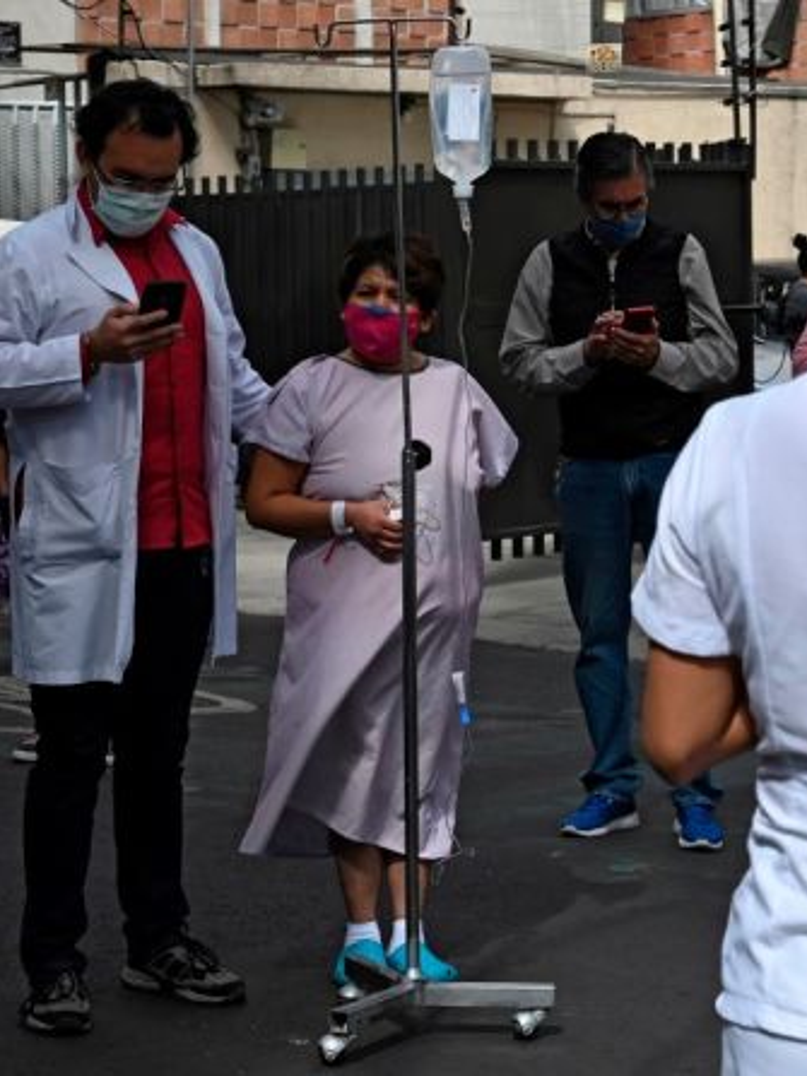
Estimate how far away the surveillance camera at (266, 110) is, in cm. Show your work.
Endpoints: (241, 112), (285, 112)
Physical span ~ 37.8 cm
Span in pixels = 285 - 241 = 44 px
Focal length ~ 3030 px
Distance = focal length * physical span / span in pixels = 3030 * 37.8 / 44 = 2603.0 cm
